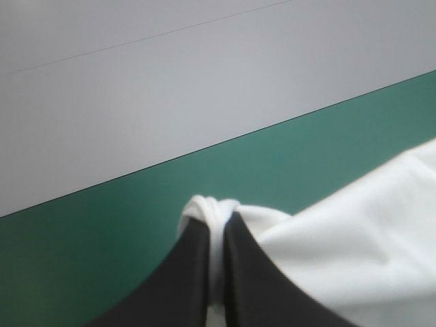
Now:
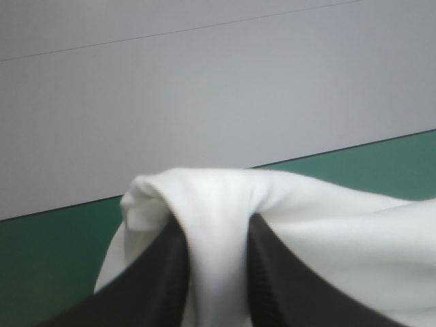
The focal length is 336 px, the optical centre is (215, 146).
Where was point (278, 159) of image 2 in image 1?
[183, 154]
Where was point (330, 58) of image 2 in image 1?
[215, 89]
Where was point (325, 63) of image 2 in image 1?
[212, 92]
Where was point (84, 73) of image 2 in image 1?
[62, 113]
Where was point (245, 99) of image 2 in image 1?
[165, 121]
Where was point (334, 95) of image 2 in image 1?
[216, 112]
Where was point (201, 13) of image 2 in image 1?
[134, 63]
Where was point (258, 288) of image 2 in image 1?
on the gripper
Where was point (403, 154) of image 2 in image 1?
[248, 144]
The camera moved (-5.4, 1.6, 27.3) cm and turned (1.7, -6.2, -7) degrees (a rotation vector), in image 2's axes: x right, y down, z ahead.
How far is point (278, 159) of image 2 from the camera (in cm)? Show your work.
Same point in image 1: (183, 154)
Lens distortion: small
With the camera's turn undone = (183, 154) rotated by (-1.7, 6.2, 7) degrees = (218, 162)
Shift in x = 218 - 278 = -60 px
Pixels from centre = 218 - 215 = 3 px
Depth = (focal length * move right - pixels from centre * move ahead) / shift = (336 * (-5.4) - 3 * 27.3) / (-60) = (-1814.4 - 81.9) / (-60) = -1896.3 / (-60) = 31.6 cm
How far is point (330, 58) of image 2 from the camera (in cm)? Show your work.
Same point in image 1: (215, 89)
Lens distortion: small
With the camera's turn undone = (215, 89) rotated by (-1.7, 6.2, 7) degrees = (258, 101)
Shift in x = 258 - 330 = -72 px
Pixels from centre = 258 - 215 = 43 px
Depth = (focal length * move right - pixels from centre * move ahead) / shift = (336 * (-5.4) - 43 * 27.3) / (-72) = (-1814.4 - 1173.9) / (-72) = -2988.3 / (-72) = 41.5 cm
